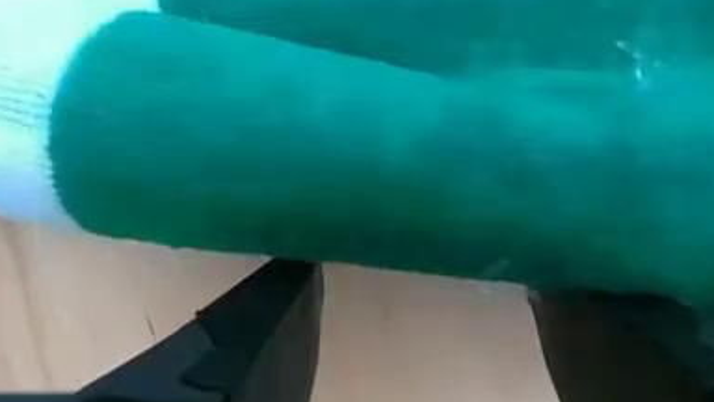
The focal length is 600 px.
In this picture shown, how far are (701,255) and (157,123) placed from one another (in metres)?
0.078

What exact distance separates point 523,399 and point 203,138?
9.1 centimetres

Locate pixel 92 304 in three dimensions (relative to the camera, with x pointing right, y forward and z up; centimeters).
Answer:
(-6.0, 13.9, -2.3)

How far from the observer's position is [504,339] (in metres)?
0.134

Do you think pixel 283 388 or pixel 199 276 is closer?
pixel 283 388

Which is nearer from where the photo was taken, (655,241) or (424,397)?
(655,241)

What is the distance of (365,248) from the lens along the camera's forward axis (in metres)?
0.087

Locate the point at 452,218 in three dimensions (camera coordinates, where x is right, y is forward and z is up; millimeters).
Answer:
(13, 83, -2)

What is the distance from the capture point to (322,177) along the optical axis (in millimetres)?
85

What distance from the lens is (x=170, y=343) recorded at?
68 millimetres

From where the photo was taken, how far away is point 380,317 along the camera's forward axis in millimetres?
136

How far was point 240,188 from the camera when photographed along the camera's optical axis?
8.7 centimetres

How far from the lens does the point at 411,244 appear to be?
0.279 ft

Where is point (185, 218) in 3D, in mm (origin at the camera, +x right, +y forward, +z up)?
(-25, 90, -3)

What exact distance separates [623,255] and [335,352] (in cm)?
7.4

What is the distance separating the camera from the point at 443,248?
8.4 centimetres

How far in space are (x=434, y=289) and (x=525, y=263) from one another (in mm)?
54

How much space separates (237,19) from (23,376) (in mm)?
94

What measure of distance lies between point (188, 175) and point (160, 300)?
2.36 inches

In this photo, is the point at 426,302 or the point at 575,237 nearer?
the point at 575,237

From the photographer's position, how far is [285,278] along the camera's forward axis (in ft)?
0.282
